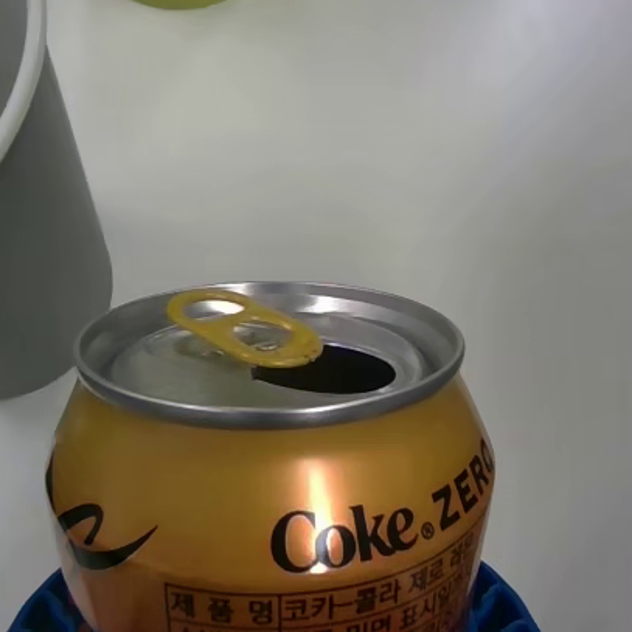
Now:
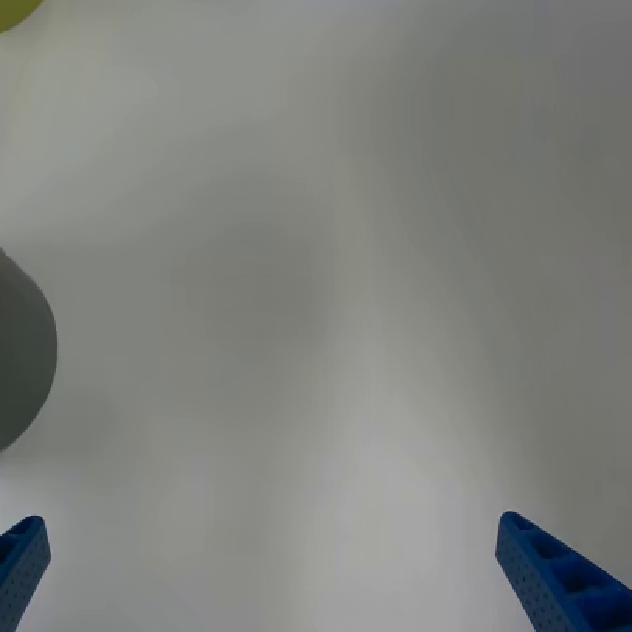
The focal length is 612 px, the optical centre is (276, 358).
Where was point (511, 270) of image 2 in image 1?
[552, 450]
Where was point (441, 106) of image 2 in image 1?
[548, 268]
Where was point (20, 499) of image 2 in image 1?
[3, 466]
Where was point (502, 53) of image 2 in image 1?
[622, 245]
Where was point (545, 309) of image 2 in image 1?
[569, 501]
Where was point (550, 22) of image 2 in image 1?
out of view
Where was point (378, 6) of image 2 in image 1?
[527, 151]
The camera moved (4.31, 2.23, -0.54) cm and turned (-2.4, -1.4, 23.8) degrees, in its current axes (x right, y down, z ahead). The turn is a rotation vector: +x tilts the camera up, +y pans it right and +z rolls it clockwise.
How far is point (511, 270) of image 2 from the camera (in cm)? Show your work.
Same point in image 1: (552, 450)
Lens distortion: small
Without the rotation = (552, 450) rotated by (2.4, 1.4, -23.8) degrees = (578, 302)
Parallax in x = 578 - 511 = 67 px
Pixels from centre = 578 - 276 = 302 px
Depth = (focal length * move right - pixels from centre * move ahead) / parallax = (612 * 4.31 - 302 * (-0.54)) / 67 = (2637.72 - (-163.08)) / 67 = 2800.8 / 67 = 41.8 cm
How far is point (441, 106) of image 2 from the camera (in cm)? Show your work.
Same point in image 1: (548, 268)
Lens distortion: small
Without the rotation = (548, 268) rotated by (2.4, 1.4, -23.8) degrees = (502, 134)
Parallax in x = 502 - 441 = 61 px
Pixels from centre = 502 - 276 = 226 px
Depth = (focal length * move right - pixels from centre * move ahead) / parallax = (612 * 4.31 - 226 * (-0.54)) / 61 = (2637.72 - (-122.04)) / 61 = 2759.76 / 61 = 45.2 cm
